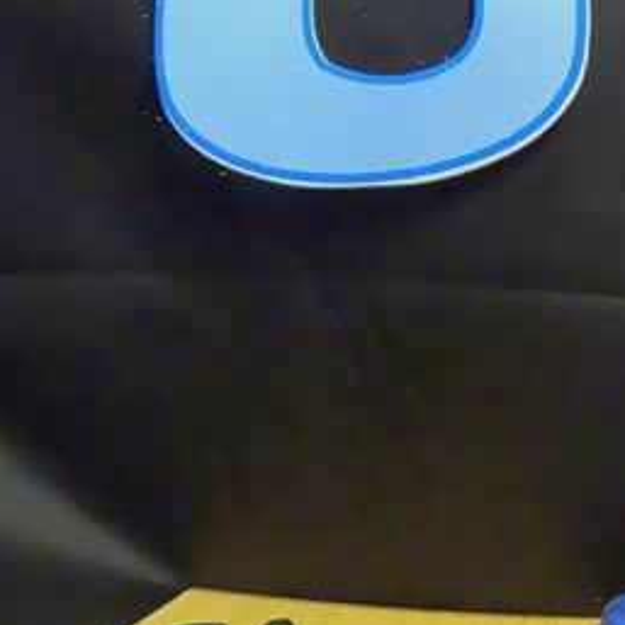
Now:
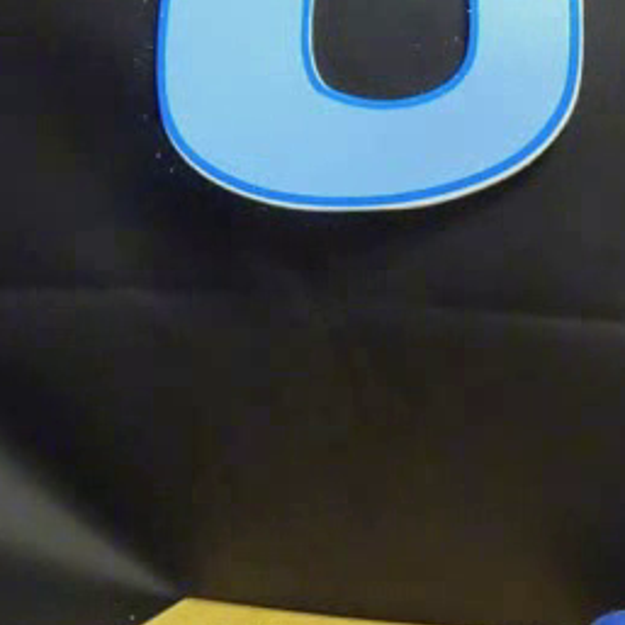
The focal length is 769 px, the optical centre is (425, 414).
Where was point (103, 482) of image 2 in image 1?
[104, 471]
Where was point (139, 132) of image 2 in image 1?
[137, 113]
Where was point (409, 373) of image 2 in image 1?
[417, 353]
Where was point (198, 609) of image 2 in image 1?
[204, 599]
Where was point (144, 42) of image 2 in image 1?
[142, 22]
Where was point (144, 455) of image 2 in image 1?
[146, 443]
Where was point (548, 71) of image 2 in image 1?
[555, 45]
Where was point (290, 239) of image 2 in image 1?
[293, 218]
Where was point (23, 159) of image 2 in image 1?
[18, 143]
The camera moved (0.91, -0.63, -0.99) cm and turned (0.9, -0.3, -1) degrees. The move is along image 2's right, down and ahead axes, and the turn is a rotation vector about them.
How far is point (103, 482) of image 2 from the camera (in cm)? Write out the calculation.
Same point in image 1: (104, 471)
Lens distortion: too large to triangulate
Depth ~ 58.8 cm
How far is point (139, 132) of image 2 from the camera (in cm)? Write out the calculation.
Same point in image 1: (137, 113)
Lens distortion: too large to triangulate
Depth ~ 47.1 cm
